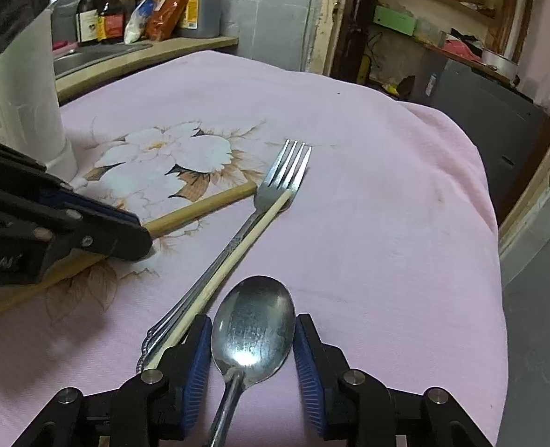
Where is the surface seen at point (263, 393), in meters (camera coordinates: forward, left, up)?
(0.099, 0.003, -0.066)

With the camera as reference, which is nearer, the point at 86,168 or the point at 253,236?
the point at 253,236

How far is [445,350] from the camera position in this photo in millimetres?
119

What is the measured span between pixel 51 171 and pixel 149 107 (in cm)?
14.0

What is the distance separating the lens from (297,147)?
0.233 meters

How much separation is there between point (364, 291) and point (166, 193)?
0.131 m

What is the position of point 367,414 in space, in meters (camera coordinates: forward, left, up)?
(0.060, -0.026, -0.048)

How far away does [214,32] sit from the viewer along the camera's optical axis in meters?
0.638

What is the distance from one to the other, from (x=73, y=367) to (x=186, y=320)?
0.057 meters

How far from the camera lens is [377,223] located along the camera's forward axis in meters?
0.181

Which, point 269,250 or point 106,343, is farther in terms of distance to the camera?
point 269,250

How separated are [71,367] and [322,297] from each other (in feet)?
0.401

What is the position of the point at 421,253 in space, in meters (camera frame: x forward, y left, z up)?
(0.166, -0.095, -0.017)

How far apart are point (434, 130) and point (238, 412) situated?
346 mm

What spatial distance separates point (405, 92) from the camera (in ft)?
4.471

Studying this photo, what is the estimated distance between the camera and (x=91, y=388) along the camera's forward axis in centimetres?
8.4

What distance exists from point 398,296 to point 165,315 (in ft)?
0.390

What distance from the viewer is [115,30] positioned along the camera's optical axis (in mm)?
574

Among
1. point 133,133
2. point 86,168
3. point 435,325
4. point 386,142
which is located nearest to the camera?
point 435,325

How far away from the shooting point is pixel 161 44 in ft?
1.803

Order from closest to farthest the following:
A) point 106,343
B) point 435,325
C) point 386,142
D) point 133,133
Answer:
1. point 106,343
2. point 435,325
3. point 133,133
4. point 386,142

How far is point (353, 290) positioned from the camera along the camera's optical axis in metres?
0.141
